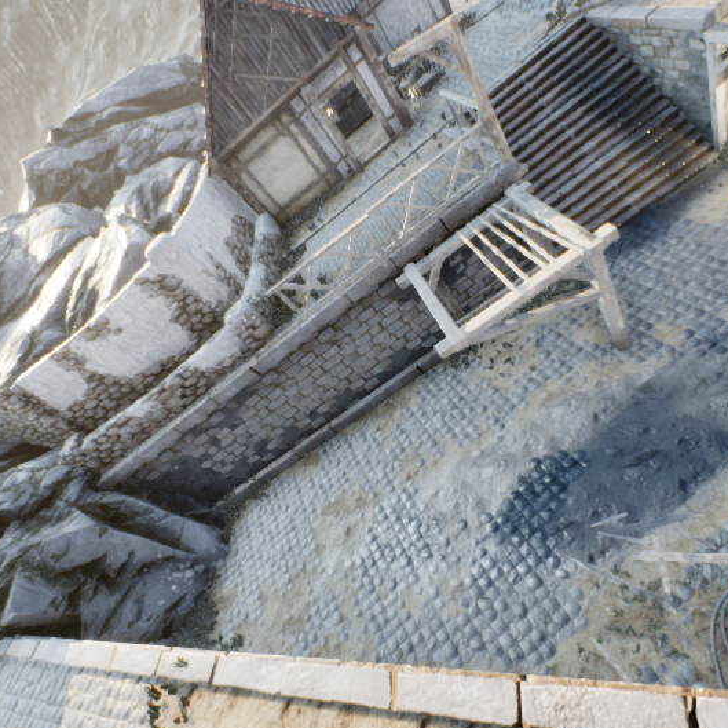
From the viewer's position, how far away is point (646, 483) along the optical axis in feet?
24.4

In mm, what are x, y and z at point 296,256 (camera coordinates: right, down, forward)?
(-1973, -3169, 13486)

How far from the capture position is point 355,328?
1172 cm

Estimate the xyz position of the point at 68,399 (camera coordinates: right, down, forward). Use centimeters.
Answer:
(-810, 103, 1263)

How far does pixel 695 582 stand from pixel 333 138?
578 inches

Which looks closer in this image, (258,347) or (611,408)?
(611,408)

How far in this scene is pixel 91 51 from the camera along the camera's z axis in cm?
7176

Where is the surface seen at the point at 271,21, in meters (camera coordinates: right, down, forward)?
(-2.40, -9.07, 12.36)

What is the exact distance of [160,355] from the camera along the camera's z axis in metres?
12.4

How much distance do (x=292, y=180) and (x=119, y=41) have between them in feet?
243

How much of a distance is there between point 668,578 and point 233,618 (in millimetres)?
10064

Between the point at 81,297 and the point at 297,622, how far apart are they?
13.6 metres

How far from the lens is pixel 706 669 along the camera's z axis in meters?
5.62

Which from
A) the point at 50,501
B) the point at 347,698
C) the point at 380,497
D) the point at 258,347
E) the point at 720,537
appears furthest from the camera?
the point at 50,501

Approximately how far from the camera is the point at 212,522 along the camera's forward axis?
13.6m

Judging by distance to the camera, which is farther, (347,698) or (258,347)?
(258,347)

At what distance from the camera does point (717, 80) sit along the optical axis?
374 inches

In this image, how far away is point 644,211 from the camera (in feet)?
36.4

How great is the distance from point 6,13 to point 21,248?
282ft

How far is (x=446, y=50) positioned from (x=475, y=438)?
15534mm

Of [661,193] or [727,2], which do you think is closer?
[727,2]

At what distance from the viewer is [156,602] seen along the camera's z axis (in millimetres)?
11728

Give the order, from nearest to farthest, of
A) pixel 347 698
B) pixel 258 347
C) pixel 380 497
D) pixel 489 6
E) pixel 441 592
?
pixel 347 698
pixel 441 592
pixel 380 497
pixel 258 347
pixel 489 6
